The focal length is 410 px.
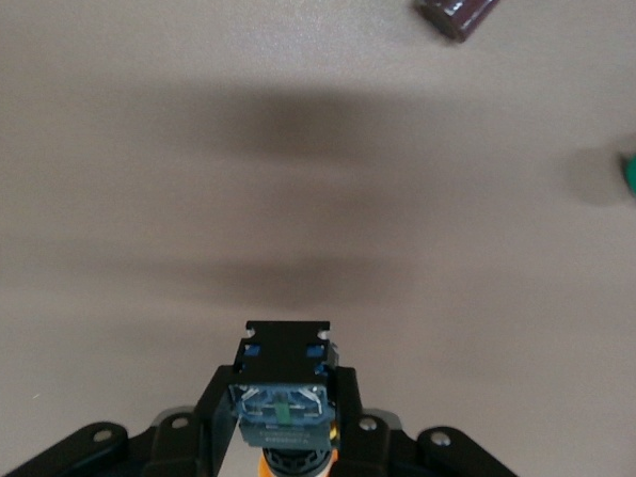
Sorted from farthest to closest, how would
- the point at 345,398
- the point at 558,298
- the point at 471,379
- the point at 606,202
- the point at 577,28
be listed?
the point at 471,379 > the point at 558,298 > the point at 606,202 > the point at 577,28 > the point at 345,398

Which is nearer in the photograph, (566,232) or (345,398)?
(345,398)

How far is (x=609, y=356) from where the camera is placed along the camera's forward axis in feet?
0.900

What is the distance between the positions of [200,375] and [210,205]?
0.415ft

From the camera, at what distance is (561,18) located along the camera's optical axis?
0.198 meters

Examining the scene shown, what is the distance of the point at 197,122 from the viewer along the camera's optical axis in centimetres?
22.0

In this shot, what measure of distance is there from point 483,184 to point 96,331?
262 mm

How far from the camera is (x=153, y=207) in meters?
0.240

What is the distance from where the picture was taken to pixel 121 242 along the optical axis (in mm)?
249

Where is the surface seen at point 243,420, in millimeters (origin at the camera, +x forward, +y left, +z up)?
(148, 27, -66)

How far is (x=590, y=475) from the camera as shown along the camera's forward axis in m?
0.318

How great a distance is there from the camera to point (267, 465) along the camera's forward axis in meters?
0.169

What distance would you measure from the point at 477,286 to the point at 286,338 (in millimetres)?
150

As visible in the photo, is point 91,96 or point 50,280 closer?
point 91,96

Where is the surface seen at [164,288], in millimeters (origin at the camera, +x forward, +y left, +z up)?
(260, 97, -32)

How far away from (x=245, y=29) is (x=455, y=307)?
0.658 feet

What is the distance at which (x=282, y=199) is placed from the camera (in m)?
0.236
